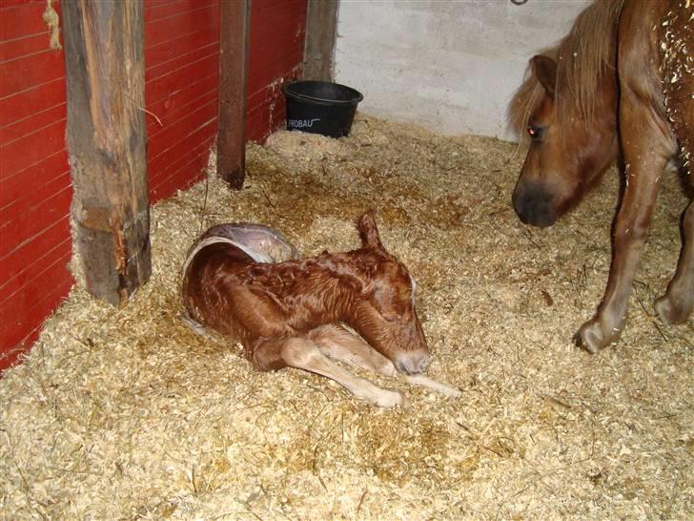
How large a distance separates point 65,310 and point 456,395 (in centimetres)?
210

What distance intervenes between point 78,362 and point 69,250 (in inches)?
23.6

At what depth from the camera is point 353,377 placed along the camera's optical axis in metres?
2.97

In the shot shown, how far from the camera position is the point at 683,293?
12.4 feet

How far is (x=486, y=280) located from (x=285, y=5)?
10.6 feet

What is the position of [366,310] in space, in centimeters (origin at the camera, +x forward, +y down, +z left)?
(287, 25, -10)

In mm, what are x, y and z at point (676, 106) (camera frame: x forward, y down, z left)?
(2873, -756, -1617)

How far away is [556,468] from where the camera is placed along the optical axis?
275 cm

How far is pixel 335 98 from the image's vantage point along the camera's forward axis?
608 centimetres

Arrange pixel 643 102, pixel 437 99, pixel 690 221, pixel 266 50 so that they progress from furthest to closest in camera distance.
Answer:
pixel 437 99 → pixel 266 50 → pixel 690 221 → pixel 643 102

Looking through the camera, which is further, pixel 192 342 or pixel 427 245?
pixel 427 245

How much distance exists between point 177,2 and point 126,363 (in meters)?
2.22

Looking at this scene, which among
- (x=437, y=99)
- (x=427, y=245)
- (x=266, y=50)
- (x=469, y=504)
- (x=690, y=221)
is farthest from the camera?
(x=437, y=99)

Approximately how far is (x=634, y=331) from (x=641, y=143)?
1267mm

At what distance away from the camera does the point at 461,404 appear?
9.89 feet

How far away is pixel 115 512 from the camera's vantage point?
2359 mm

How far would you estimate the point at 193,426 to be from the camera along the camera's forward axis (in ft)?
8.75

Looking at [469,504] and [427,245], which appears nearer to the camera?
[469,504]

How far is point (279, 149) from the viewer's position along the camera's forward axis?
215 inches

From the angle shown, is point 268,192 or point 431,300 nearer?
point 431,300

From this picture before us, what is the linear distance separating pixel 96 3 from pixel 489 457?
264 centimetres

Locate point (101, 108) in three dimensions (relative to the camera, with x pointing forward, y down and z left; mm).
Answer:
(2650, -689, 1112)

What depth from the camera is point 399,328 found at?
289 centimetres
